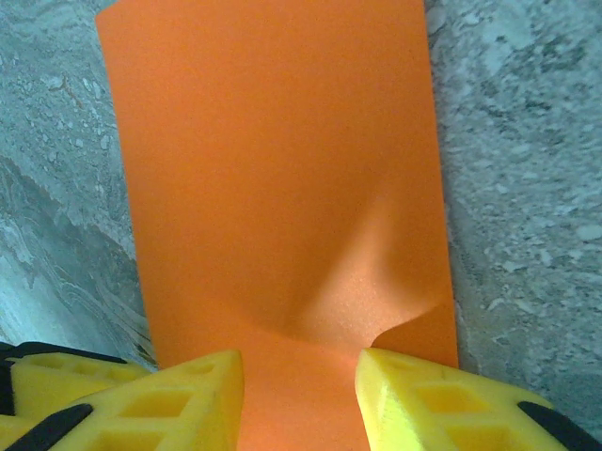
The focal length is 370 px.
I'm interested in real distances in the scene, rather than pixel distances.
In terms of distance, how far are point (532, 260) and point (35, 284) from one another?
21.9 centimetres

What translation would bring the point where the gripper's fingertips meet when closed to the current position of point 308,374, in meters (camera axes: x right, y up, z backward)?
(0.001, -0.006, -0.009)

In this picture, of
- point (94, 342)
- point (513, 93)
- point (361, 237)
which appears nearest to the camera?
point (513, 93)

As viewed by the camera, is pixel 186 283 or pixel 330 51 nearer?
pixel 330 51

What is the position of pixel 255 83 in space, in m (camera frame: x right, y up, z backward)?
(-0.011, 0.034, -0.088)

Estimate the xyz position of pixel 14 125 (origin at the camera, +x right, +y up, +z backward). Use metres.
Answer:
(-0.124, 0.043, -0.157)

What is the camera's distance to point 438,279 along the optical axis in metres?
0.077

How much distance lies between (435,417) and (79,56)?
0.473 ft

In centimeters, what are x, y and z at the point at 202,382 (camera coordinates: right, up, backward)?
(-2.0, -3.1, -7.2)

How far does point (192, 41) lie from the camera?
0.094 meters

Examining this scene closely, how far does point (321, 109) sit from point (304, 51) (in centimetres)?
1.3

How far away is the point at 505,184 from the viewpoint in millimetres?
67

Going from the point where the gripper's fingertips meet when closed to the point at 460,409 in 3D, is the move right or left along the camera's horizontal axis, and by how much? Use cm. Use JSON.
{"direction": "right", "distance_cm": 3.0}

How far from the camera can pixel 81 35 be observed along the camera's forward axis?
0.387ft

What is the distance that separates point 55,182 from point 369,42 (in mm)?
141

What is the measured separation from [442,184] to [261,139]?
0.146 ft

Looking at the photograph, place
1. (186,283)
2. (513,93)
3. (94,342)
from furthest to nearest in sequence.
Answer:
(94,342)
(186,283)
(513,93)

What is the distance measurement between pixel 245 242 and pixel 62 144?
0.094 meters

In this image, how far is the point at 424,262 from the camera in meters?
0.078

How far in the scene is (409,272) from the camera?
80 mm

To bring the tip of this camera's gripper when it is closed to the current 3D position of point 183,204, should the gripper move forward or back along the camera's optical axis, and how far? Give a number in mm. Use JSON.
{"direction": "forward", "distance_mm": 17}

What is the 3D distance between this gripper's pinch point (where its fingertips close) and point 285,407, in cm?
2.6

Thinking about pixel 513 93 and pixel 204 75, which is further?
pixel 204 75

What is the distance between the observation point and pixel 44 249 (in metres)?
0.172

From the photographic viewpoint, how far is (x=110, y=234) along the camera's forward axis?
13.9 cm

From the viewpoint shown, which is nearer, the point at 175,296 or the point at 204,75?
the point at 204,75

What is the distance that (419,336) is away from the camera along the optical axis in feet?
0.271
